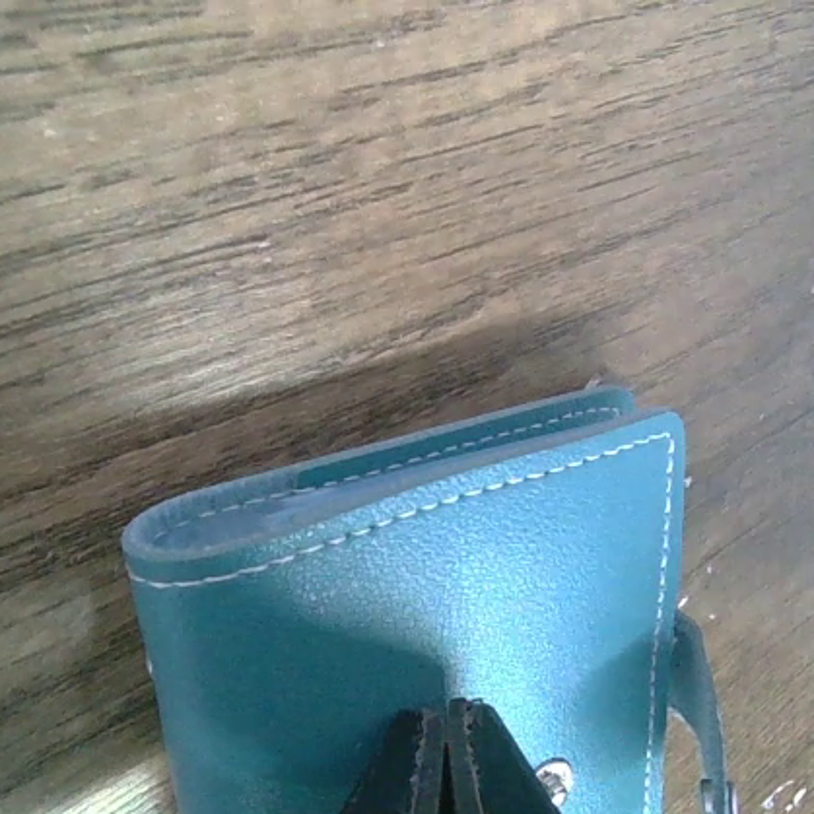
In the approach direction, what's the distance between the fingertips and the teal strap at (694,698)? roughly 1.0 inches
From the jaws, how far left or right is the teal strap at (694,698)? right by 1.6 inches
